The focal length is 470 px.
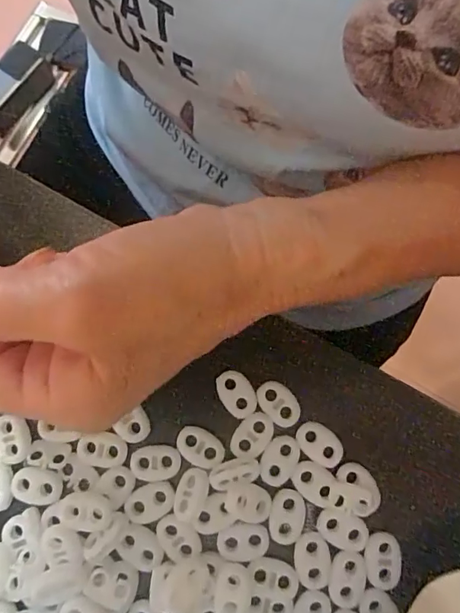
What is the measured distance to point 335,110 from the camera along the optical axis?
0.180 meters

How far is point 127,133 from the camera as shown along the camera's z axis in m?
0.307

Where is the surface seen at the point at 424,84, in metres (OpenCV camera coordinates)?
(0.063, -0.071, 0.149)

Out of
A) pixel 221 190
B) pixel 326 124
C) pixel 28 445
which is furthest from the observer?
pixel 221 190

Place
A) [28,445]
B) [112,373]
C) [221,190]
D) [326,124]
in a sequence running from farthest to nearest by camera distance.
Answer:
[221,190] → [28,445] → [326,124] → [112,373]

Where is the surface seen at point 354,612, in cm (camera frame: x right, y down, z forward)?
(5.3, 13.0, 19.7)

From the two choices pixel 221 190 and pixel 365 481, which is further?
pixel 221 190

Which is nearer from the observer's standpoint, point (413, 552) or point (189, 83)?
point (413, 552)

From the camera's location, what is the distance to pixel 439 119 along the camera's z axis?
159mm

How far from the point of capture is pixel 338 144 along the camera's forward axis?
20.5 cm

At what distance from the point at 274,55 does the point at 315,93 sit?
20 millimetres

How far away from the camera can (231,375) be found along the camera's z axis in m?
0.215

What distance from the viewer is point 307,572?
20.0 centimetres

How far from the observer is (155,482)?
0.209 meters

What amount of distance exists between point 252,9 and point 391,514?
0.684 feet

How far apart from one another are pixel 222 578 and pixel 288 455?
0.189 ft

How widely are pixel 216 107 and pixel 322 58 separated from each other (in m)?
0.076

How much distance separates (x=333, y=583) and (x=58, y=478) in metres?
0.129

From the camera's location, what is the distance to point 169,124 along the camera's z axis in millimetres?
289

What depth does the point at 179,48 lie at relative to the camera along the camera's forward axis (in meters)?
0.196

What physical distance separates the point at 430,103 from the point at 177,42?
0.348ft

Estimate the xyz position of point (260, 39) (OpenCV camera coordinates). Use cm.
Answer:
(1.1, -9.7, 16.8)

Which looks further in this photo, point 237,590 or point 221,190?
point 221,190
